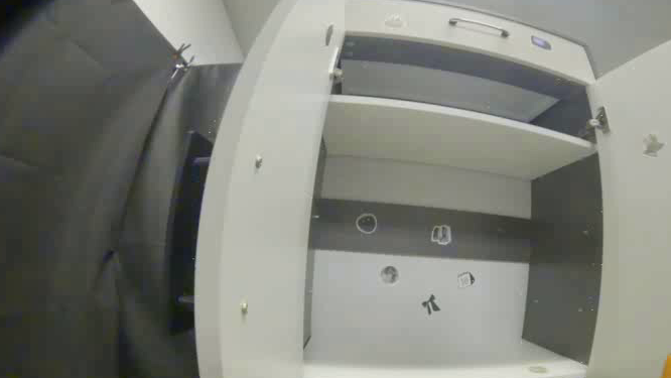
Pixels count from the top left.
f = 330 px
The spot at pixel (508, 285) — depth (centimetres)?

Roughly 62.1 centimetres.

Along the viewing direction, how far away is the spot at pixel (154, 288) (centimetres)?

94.1 centimetres, roughly.

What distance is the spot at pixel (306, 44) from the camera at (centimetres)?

That's 26.8 centimetres.

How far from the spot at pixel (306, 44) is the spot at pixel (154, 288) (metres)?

That's roughly 1.032 metres.

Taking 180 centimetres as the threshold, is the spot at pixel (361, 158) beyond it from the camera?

No.

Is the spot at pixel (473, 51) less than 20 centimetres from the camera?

No.

